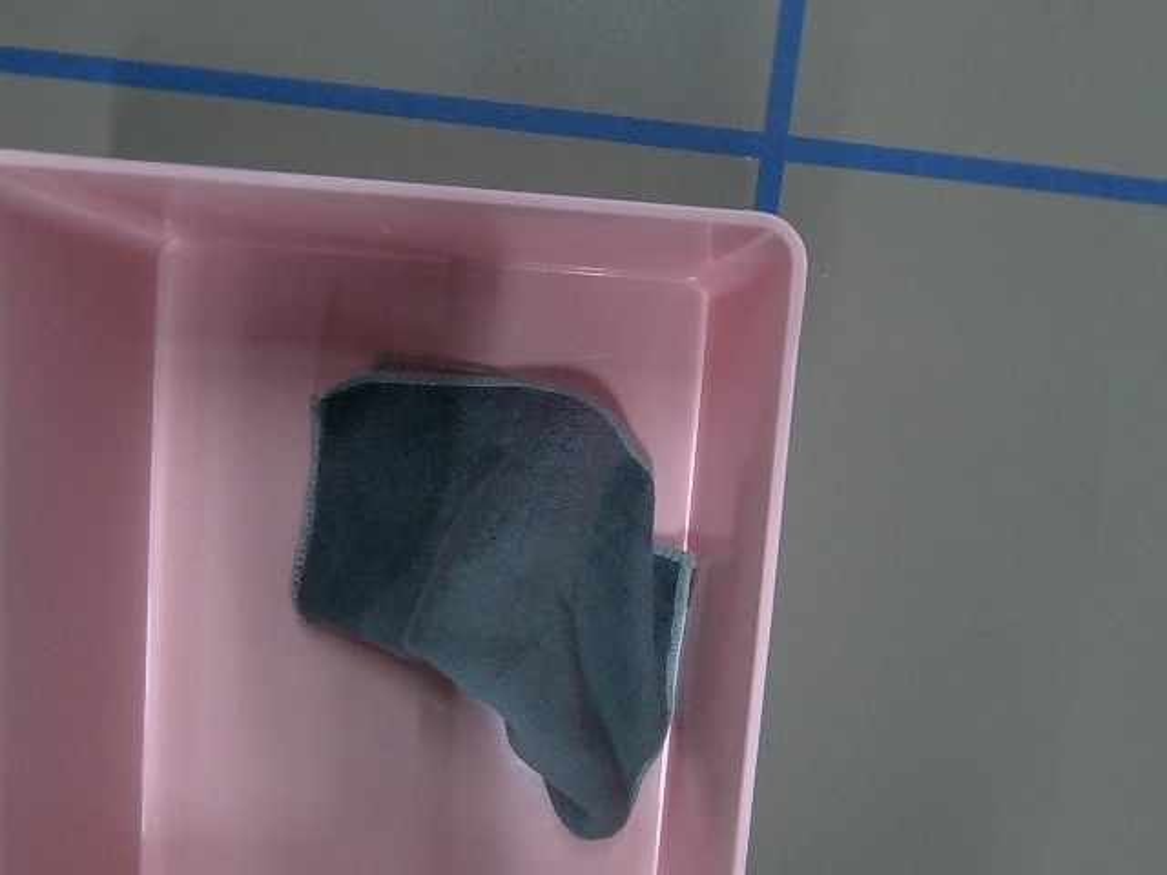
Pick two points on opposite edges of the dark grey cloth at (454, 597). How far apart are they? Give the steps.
True size ≈ 16.3 cm
Endpoints: (293, 577), (680, 625)
Apparent size = √((680 - 293)² + (625 - 577)²) = 390 px
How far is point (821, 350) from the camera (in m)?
0.351
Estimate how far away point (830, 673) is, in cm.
36.4
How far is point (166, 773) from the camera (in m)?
0.359
